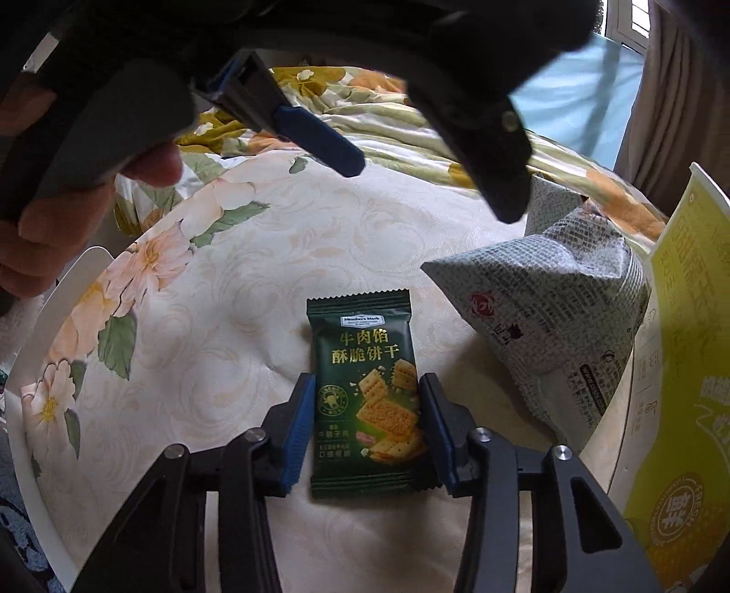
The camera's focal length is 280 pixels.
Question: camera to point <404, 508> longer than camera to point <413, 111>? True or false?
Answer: false

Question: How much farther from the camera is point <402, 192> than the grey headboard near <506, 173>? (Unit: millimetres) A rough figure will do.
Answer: I don't see any grey headboard in this image.

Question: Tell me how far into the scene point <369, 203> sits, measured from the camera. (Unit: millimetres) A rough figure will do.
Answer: about 173 millimetres

